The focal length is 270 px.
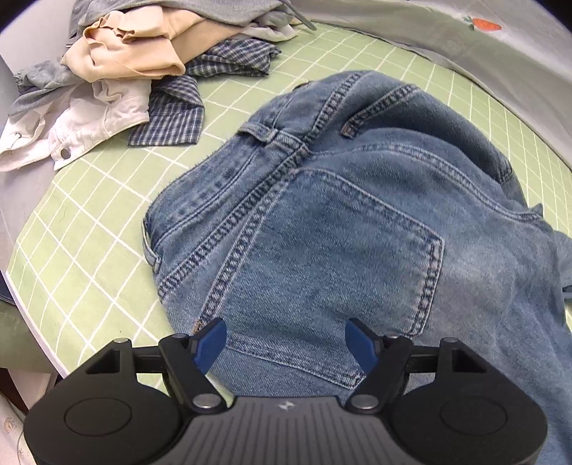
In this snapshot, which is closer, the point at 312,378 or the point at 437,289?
the point at 437,289

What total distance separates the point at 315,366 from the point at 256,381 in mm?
41

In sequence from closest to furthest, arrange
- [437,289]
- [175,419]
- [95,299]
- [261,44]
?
1. [175,419]
2. [437,289]
3. [95,299]
4. [261,44]

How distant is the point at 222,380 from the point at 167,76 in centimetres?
36.0

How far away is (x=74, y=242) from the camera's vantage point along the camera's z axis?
0.700ft

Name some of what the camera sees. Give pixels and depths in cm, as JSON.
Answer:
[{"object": "green checked sheet", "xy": [89, 250], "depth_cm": 21.0}]

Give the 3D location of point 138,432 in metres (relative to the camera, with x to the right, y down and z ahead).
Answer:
(-0.033, 0.039, 0.043)

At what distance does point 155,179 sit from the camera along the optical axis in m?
0.233

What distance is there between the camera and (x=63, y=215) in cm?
22.3

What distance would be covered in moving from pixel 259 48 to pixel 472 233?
31.2 centimetres

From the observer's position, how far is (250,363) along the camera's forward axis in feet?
0.559

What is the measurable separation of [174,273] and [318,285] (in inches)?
4.02

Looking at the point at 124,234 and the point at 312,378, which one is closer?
the point at 312,378

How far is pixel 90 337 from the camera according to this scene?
7.19 inches

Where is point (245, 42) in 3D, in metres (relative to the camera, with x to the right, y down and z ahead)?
(-0.051, -0.270, 0.248)

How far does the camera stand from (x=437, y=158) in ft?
0.498

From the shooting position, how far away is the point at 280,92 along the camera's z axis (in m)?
0.273

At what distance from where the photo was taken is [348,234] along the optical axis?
6.35 inches
